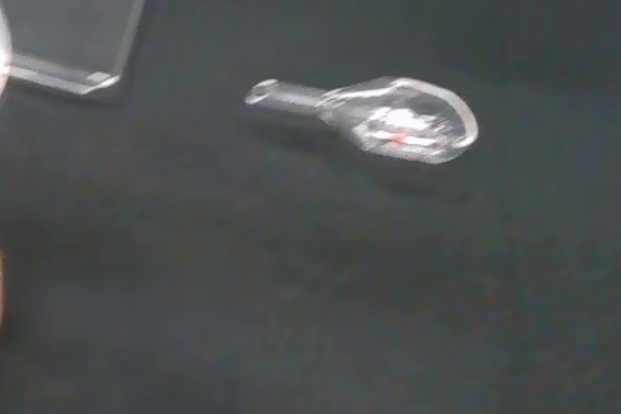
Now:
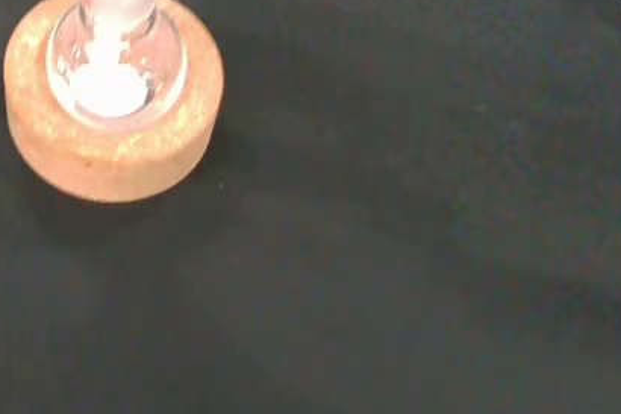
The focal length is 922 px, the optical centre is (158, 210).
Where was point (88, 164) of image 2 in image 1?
out of view
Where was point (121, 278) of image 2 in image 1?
out of view
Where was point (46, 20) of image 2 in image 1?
out of view
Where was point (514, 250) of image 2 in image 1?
out of view
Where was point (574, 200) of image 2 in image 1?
[352, 359]
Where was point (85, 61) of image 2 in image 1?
out of view
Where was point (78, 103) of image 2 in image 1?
out of view
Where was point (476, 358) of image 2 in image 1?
out of view
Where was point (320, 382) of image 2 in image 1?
out of view
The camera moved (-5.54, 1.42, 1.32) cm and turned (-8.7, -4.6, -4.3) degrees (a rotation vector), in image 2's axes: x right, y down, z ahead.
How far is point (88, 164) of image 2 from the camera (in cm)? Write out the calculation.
Match in image 1: out of view, so can't triangulate
Estimated depth ≈ 32.2 cm
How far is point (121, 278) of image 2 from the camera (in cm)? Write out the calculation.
Match in image 1: out of view, so can't triangulate
Estimated depth ≈ 32.9 cm
